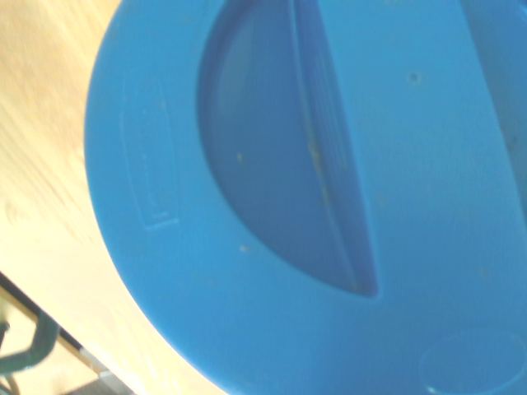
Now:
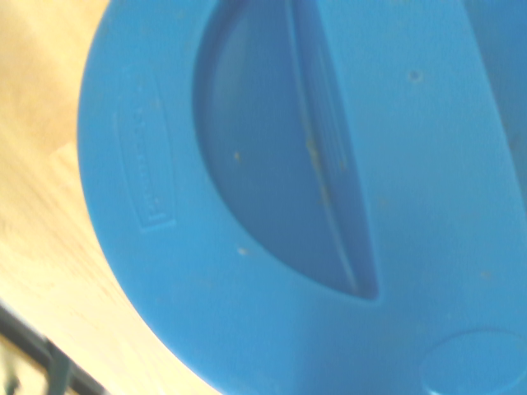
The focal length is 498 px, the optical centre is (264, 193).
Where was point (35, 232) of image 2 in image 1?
[46, 220]
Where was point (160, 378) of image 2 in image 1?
[148, 354]
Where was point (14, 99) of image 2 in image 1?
[39, 98]
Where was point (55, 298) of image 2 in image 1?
[58, 278]
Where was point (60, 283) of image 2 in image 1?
[64, 266]
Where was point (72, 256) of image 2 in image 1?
[79, 245]
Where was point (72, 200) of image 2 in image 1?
[86, 197]
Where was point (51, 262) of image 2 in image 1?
[58, 247]
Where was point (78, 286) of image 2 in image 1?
[81, 271]
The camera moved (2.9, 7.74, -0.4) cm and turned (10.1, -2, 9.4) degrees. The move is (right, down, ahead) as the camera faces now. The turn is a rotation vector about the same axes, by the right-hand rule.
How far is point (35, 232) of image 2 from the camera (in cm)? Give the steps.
Match in image 1: (46, 220)
Lens distortion: small
With the camera's turn undone = (46, 220) rotated by (-10.1, 2, -9.4) degrees = (75, 343)
Shift in y = 343 - 232 = 111 px
Pixels from centre = 343 - 193 = 150 px
Depth = (focal length × move down - pixels from centre × move ahead) / shift = (498 × 7.74 - 150 × (-0.4)) / 111 = (3854.52 - (-60)) / 111 = 3914.52 / 111 = 35.3 cm
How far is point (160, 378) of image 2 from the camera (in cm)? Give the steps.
Match in image 1: (148, 354)
Lens distortion: small
With the camera's turn undone = (148, 354) rotated by (-10.1, 2, -9.4) degrees = (195, 473)
Shift in y = 473 - 378 = 95 px
Pixels from centre = 473 - 193 = 280 px
Depth = (focal length × move down - pixels from centre × move ahead) / shift = (498 × 7.74 - 280 × (-0.4)) / 95 = (3854.52 - (-112)) / 95 = 3966.52 / 95 = 41.8 cm
